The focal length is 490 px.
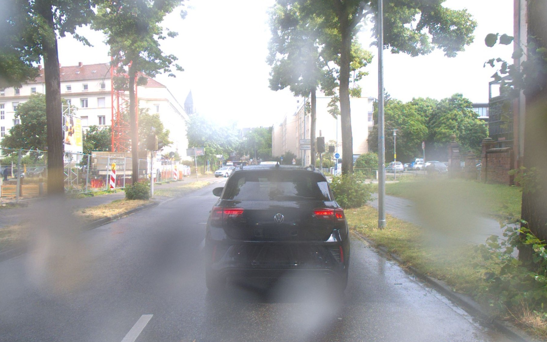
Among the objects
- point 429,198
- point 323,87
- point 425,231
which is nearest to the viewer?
point 425,231

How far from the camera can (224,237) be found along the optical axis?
5.48 meters

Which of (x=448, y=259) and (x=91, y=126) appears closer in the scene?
(x=448, y=259)

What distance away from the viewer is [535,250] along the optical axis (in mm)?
5088

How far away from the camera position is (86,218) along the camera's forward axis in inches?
523

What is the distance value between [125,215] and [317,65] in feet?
54.8

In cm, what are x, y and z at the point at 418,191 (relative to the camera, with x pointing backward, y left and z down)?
(-2354, -698, 92)

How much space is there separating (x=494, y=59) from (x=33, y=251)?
8.74 m

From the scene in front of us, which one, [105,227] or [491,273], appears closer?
[491,273]

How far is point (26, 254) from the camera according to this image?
9513mm

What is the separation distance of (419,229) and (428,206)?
6437 millimetres

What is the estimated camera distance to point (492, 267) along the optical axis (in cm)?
528

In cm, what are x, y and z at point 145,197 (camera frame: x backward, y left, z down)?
(-2136, 557, 110)

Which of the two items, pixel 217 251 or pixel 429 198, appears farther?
pixel 429 198

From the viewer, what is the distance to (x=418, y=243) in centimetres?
941

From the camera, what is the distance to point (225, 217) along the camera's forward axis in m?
5.48

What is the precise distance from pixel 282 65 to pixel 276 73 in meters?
0.91

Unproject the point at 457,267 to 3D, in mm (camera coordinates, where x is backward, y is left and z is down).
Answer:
(-6884, -2578, 1293)

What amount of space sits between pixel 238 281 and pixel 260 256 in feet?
1.16

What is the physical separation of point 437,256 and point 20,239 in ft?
26.7

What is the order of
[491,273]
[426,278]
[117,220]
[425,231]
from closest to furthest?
[491,273] → [426,278] → [425,231] → [117,220]

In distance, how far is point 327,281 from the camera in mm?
5444

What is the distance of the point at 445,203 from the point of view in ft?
56.5
